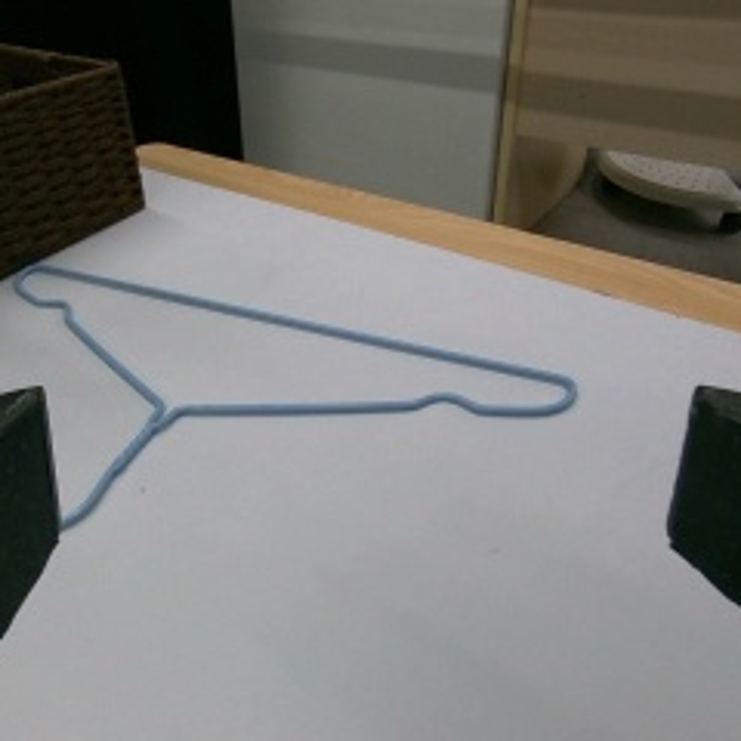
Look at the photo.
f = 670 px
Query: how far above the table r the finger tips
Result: 0.164 m
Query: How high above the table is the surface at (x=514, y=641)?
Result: 0.000 m
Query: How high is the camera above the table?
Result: 0.239 m
